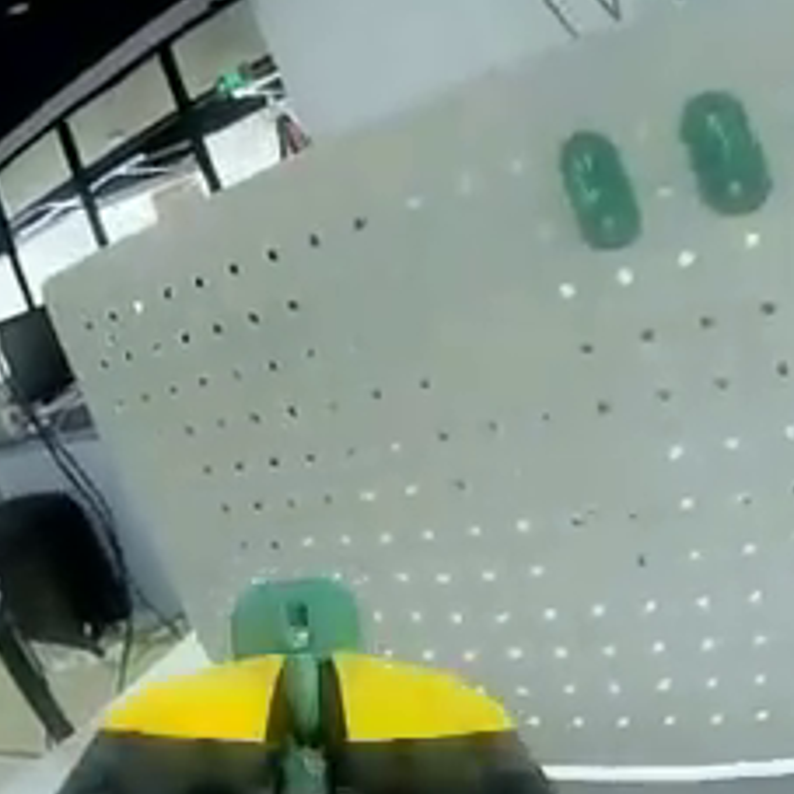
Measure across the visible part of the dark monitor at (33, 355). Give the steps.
Physical size ≈ 37.2 cm
Opposite edges: (21, 317), (48, 400)
Apparent size = √((48 − 21)² + (400 − 317)²) = 87 px
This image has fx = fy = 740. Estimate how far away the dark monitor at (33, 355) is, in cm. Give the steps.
Depth = focal length × physical size / apparent size = 740 × 37.2 / 87 = 316.4 cm
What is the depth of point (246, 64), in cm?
390.5
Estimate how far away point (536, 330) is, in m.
0.289
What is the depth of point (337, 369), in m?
0.351
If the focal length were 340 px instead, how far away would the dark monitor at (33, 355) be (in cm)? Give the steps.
Depth = focal length × physical size / apparent size = 340 × 37.2 / 87 = 145.4 cm
